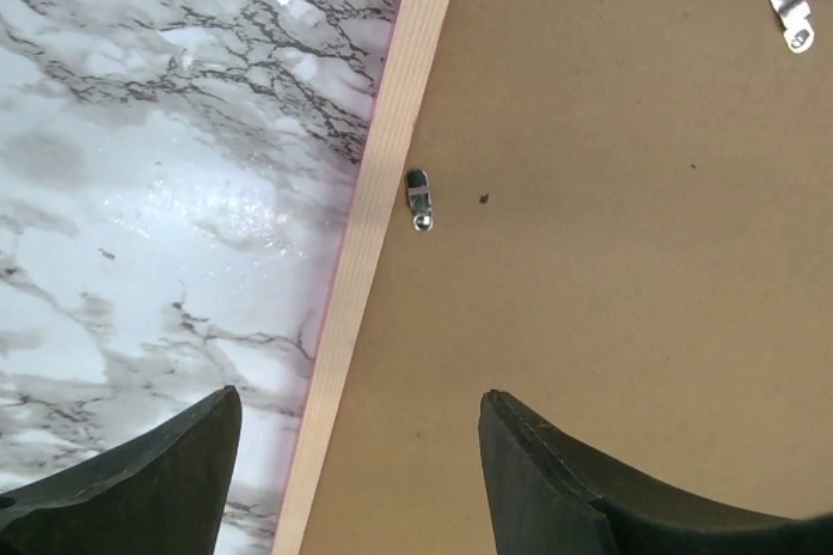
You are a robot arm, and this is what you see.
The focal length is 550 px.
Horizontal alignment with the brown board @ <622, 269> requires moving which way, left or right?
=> Right
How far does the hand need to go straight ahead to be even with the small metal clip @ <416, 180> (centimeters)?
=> Approx. 10 centimeters
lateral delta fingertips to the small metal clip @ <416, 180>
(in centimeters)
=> Right 2 centimeters
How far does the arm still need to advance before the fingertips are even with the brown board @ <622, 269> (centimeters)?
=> Approx. 9 centimeters
